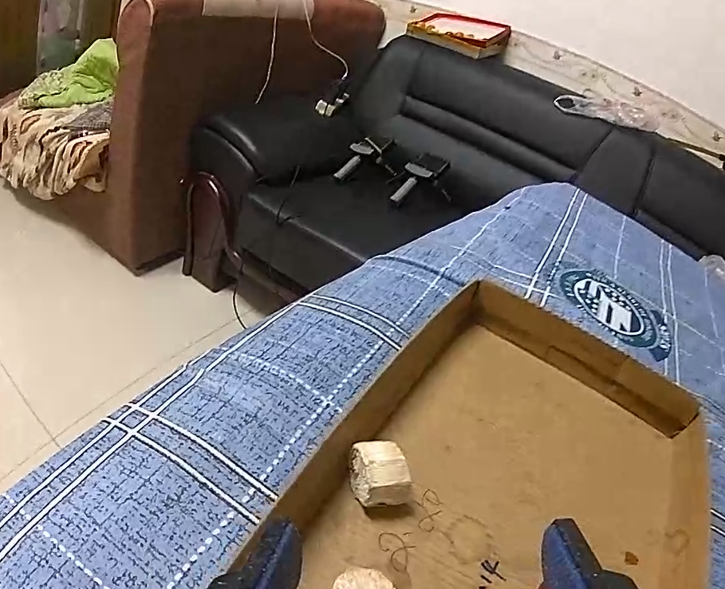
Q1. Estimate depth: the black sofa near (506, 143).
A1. about 1.41 m

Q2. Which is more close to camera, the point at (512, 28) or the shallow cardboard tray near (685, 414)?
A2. the shallow cardboard tray near (685, 414)

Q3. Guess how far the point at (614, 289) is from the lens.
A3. about 0.50 m

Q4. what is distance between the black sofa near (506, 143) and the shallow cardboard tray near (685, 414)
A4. about 1.25 m

